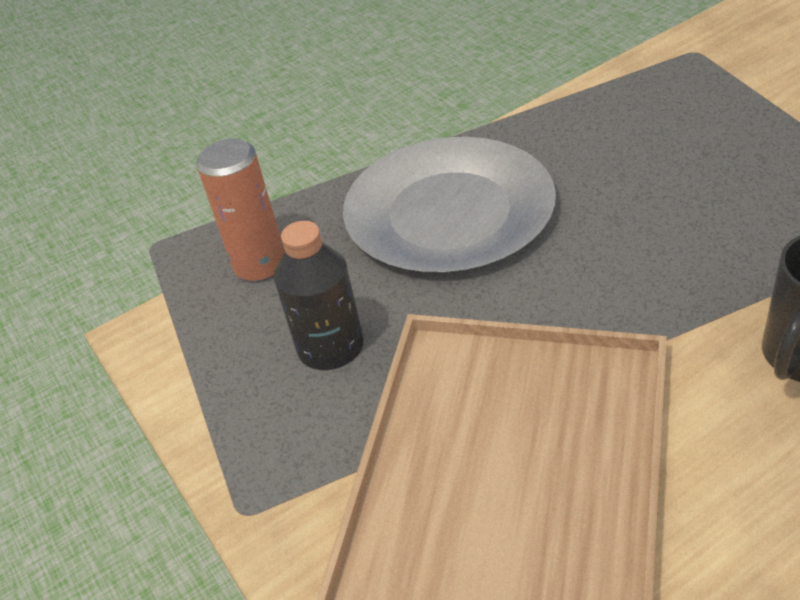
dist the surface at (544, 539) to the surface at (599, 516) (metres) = 0.04
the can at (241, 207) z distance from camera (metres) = 0.81
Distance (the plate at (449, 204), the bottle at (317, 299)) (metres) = 0.24
